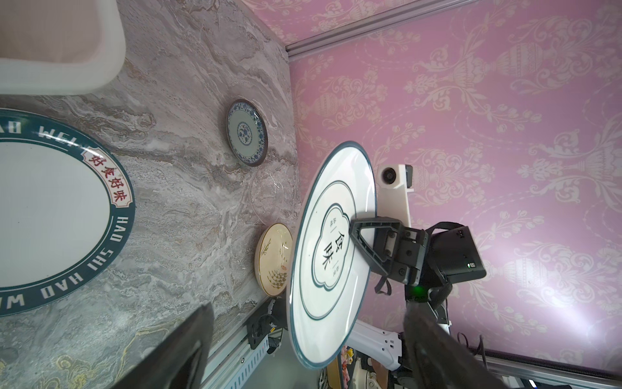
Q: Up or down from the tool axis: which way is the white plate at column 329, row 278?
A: down
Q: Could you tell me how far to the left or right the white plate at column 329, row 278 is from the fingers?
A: 21 millimeters right
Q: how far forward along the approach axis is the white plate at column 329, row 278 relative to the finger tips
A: 86 millimeters
